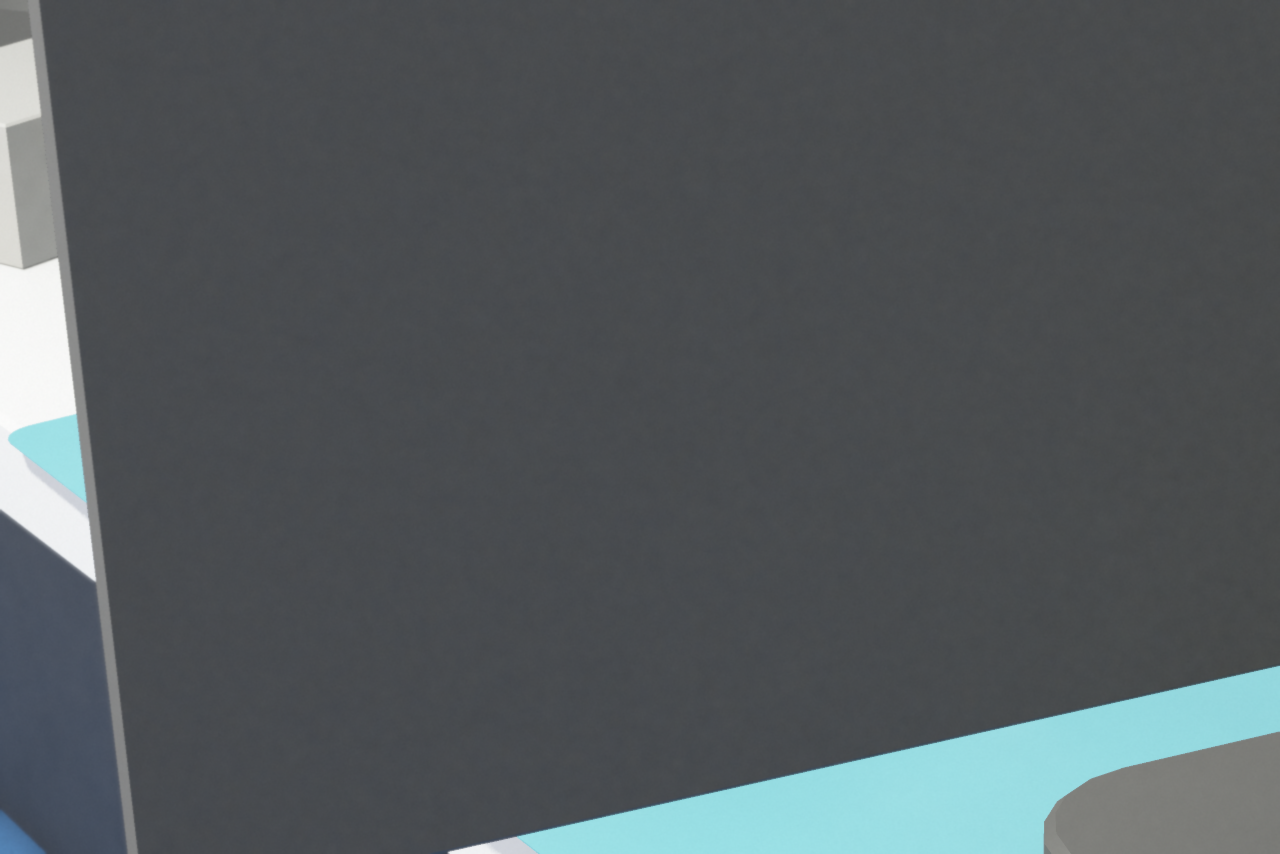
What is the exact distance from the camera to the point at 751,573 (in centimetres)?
41.2

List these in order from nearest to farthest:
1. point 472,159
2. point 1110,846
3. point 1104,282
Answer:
1. point 472,159
2. point 1104,282
3. point 1110,846

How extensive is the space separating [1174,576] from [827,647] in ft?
0.18

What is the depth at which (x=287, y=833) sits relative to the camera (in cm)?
39.9

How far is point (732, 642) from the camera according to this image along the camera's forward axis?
41.4 cm

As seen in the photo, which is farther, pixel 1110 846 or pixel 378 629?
pixel 1110 846

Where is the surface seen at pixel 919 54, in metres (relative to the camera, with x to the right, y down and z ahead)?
(0.036, -0.048, 0.395)

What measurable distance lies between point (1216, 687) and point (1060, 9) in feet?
0.79

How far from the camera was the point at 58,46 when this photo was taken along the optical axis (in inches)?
13.93

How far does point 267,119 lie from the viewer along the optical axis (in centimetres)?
36.6

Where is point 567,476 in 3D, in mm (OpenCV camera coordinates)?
(-9, 6, 397)

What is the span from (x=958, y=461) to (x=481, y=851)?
8.44 inches

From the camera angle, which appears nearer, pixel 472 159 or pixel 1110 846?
pixel 472 159

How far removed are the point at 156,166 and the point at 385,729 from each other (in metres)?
0.08

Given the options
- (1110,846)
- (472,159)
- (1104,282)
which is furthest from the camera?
(1110,846)

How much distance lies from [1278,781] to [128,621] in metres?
0.25

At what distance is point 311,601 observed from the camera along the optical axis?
389 millimetres

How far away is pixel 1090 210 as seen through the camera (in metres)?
0.41

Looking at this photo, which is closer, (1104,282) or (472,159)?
(472,159)

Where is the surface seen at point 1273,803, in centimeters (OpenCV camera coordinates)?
(11.2, 6.7, 54.2)

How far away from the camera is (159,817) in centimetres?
39.1

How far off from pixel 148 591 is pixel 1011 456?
12.0cm

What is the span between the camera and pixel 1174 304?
422 mm
